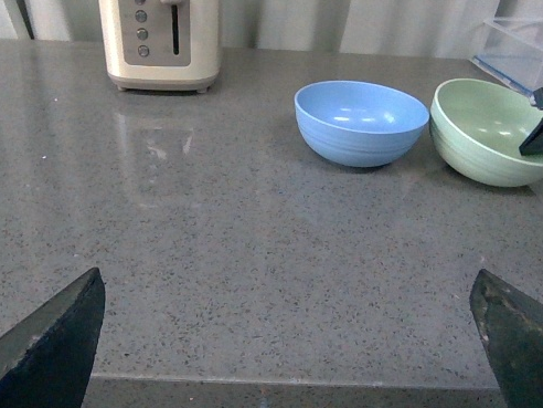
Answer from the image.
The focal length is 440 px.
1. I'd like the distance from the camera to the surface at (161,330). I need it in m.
0.265 meters.
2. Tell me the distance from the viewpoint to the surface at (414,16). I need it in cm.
Roughly 78.6 centimeters.
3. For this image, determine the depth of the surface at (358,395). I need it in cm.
The camera is 25.1 centimeters from the surface at (358,395).
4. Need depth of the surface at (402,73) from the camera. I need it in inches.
28.8 inches from the camera.
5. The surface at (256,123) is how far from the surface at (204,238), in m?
The distance is about 0.222 meters.
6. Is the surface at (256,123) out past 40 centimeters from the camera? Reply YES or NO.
YES.
